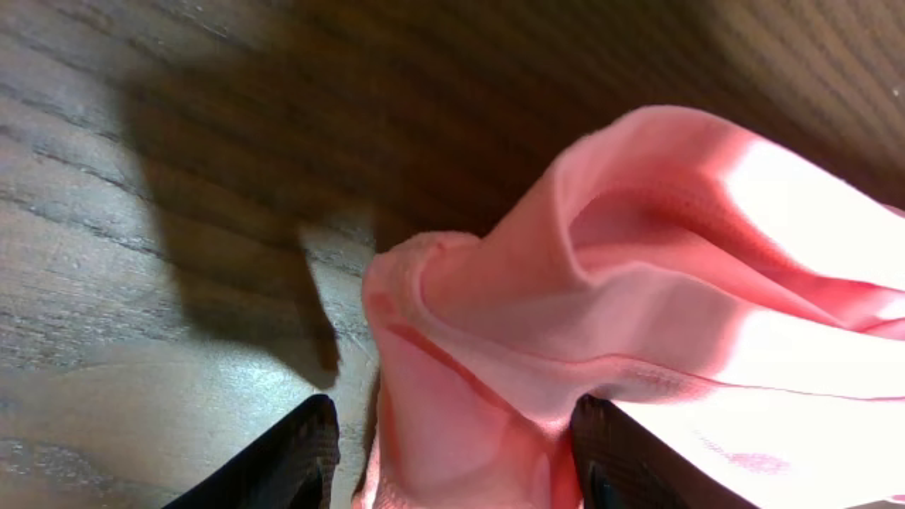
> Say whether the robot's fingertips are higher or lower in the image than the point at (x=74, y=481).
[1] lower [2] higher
2
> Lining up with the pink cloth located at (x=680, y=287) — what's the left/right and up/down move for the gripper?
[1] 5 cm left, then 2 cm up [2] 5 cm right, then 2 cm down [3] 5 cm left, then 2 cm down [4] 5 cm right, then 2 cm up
4
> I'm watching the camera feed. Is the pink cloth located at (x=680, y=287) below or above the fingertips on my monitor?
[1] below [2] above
2
